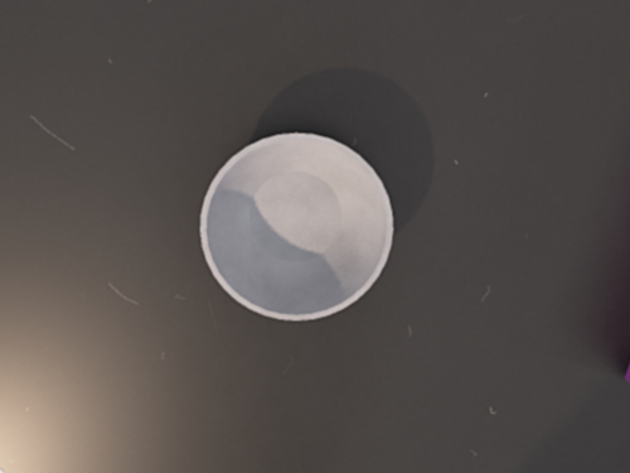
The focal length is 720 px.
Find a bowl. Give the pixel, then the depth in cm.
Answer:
(296, 226), 40.2 cm

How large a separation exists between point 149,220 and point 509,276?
208mm

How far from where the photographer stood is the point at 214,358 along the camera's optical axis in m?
0.425

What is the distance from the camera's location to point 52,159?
1.284 ft

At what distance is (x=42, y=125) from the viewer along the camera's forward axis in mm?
387

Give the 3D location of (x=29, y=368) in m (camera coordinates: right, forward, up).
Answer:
(-0.172, 0.422, -0.080)

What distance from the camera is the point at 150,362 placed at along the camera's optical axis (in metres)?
0.424

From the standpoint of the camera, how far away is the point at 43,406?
1.406 ft

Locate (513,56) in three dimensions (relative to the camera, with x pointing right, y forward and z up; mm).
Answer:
(104, 388, 95)

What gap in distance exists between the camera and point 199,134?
39.1 cm

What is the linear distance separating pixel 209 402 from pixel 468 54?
24.8cm

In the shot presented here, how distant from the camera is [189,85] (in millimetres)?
385

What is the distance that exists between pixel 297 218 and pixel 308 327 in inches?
2.62

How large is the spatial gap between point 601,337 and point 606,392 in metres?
0.036

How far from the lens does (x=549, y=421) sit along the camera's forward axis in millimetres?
443
